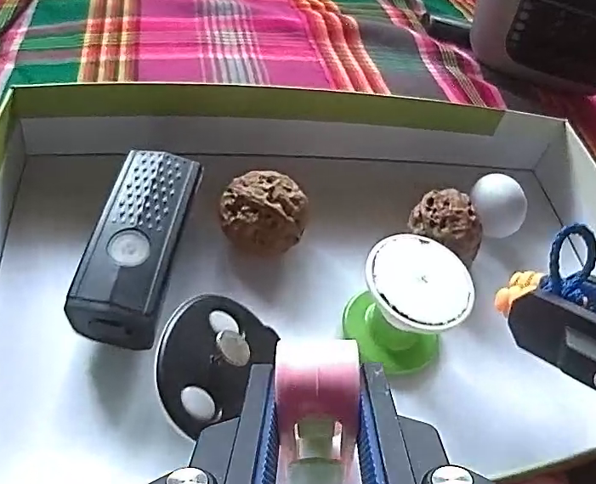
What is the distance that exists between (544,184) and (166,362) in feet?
0.652

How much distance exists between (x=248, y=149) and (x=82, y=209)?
70 mm

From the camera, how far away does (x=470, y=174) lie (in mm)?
232

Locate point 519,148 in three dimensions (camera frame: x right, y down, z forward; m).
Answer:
(0.105, -0.045, 0.230)

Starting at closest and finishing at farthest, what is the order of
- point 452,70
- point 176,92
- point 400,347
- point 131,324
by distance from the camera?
point 131,324 → point 400,347 → point 176,92 → point 452,70

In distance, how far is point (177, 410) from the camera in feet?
0.390

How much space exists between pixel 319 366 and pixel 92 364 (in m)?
0.077

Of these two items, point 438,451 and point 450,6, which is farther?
point 450,6

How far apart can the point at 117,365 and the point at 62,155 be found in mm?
94

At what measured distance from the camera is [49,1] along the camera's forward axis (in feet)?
0.892

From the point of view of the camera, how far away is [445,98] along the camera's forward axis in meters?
0.275

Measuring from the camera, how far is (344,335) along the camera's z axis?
0.167m

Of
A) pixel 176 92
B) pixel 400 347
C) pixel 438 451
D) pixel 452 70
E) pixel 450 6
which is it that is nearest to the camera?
pixel 438 451

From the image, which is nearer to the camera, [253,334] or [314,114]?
[253,334]

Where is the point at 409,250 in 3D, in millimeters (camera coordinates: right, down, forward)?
(33, 3, 154)

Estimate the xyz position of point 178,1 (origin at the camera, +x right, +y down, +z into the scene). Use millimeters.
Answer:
(-72, -143, 284)

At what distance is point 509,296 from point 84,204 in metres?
0.149

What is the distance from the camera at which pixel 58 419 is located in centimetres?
13.3

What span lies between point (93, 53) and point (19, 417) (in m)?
0.187

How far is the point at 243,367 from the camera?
0.451 feet

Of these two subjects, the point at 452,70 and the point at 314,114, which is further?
the point at 452,70

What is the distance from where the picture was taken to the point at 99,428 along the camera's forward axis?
13.4cm

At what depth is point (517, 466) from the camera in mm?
149
